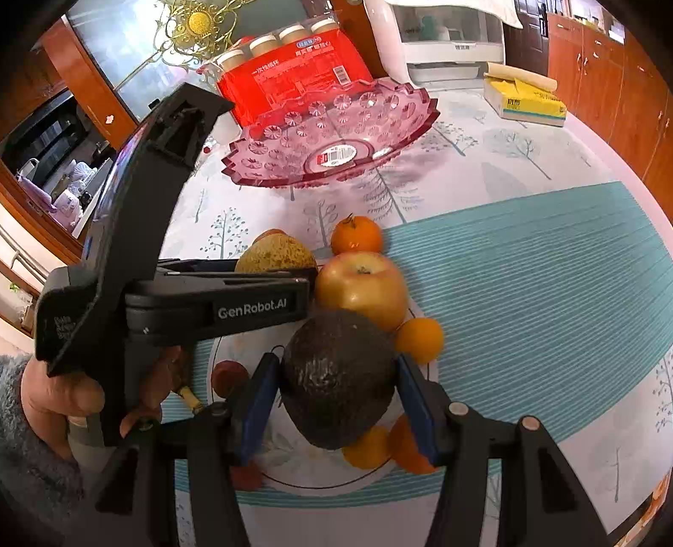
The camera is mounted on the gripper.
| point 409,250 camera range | 228 millimetres. |
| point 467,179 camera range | 255 millimetres. |
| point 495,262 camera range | 197 millimetres. |
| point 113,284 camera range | 66 millimetres. |
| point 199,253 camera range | 314 millimetres. |
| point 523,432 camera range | 54 millimetres. |
